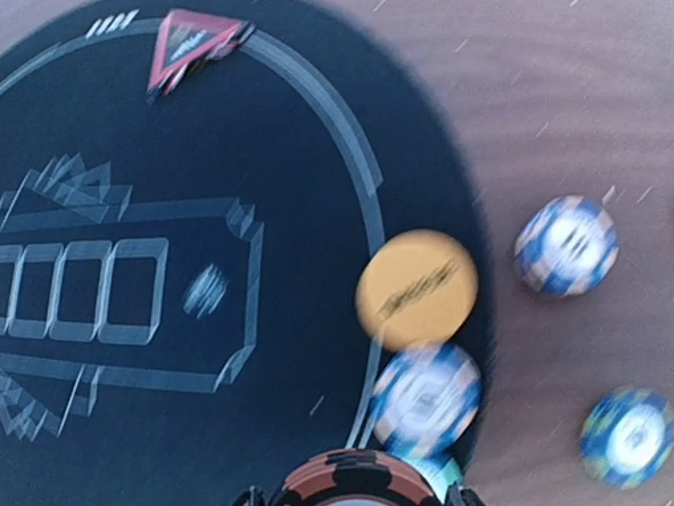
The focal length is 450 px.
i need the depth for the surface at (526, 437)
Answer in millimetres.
172 millimeters
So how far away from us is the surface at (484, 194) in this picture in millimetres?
208 millimeters
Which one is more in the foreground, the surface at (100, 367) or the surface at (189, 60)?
the surface at (100, 367)
